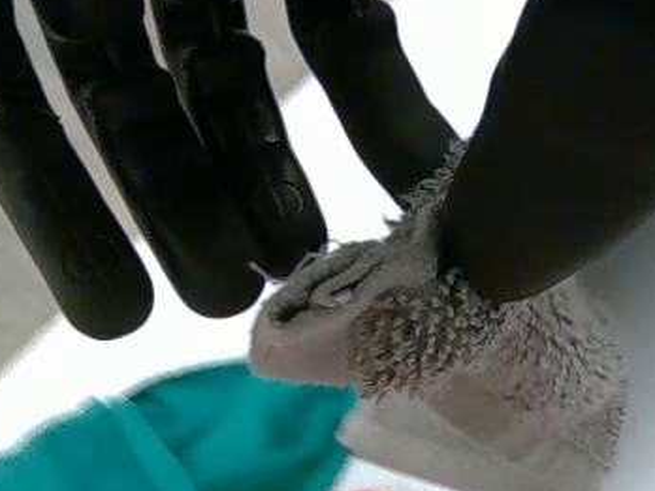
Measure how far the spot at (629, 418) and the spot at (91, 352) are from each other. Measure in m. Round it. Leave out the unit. 0.46
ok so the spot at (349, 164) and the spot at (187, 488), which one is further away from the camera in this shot spot at (349, 164)
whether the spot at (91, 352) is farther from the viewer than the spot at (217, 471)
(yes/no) yes
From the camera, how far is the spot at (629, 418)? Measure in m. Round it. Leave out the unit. 0.32
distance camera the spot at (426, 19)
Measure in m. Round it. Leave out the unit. 0.76
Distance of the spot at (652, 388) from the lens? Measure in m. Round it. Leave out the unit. 0.32
